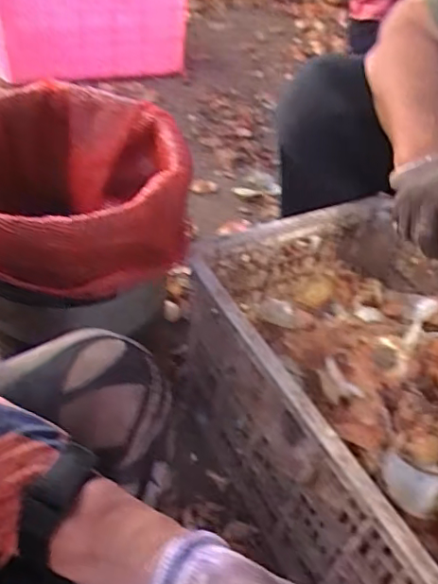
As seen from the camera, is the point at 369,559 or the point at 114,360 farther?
the point at 369,559

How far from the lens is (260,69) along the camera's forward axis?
1681 millimetres

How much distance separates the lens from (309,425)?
57.1 centimetres

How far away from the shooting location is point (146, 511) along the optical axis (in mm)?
321

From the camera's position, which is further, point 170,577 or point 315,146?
point 315,146

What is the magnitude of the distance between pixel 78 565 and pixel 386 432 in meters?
0.471

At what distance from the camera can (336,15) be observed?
200.8 centimetres

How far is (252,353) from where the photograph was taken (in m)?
0.644

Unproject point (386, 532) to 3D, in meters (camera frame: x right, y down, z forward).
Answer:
(0.149, 0.214, 0.497)

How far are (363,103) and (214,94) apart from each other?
0.912m

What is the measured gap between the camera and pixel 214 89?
1.596 m

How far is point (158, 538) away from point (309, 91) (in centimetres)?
64.6

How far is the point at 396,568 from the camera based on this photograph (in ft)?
1.692

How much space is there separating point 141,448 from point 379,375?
40.1cm

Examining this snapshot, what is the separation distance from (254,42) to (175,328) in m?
1.270

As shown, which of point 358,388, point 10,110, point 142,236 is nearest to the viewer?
point 142,236

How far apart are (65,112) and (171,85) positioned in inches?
35.20

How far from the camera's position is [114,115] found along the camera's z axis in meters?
0.797

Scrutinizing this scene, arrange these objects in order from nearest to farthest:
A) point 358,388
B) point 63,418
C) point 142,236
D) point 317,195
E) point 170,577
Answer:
point 170,577
point 63,418
point 142,236
point 358,388
point 317,195

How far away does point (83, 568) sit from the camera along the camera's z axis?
1.012 ft

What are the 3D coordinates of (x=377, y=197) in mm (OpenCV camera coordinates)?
(229, -136, 855)

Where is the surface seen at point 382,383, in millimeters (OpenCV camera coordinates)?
(203, 114, 711)

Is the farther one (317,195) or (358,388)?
(317,195)
